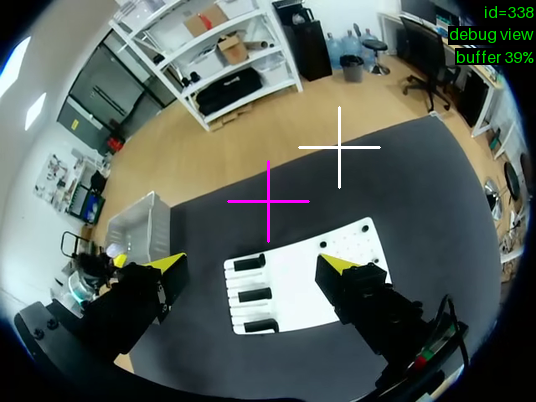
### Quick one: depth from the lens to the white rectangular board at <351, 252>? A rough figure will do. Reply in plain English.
Along the camera's viewing axis, the white rectangular board at <351, 252> is 259 millimetres out.

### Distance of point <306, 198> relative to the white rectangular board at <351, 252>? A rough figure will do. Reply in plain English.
The straight-line distance between the white rectangular board at <351, 252> and point <306, 198> is 139 millimetres.

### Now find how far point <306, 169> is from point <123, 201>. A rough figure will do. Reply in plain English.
Point <123, 201> and point <306, 169> are 2967 millimetres apart.

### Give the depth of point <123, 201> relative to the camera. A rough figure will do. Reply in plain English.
Point <123, 201> is at a depth of 2268 millimetres.

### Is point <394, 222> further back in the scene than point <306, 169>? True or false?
false

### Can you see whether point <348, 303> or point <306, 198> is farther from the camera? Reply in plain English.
Looking at point <348, 303> and point <306, 198>, the one further back is point <306, 198>.

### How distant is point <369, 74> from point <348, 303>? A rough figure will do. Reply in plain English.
The distance from point <348, 303> to point <369, 74> is 2283 millimetres.

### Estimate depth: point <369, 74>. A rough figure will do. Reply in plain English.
Measured from the camera, point <369, 74> is 1361 millimetres away.

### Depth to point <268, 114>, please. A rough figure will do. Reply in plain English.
Point <268, 114> is at a depth of 1650 millimetres.

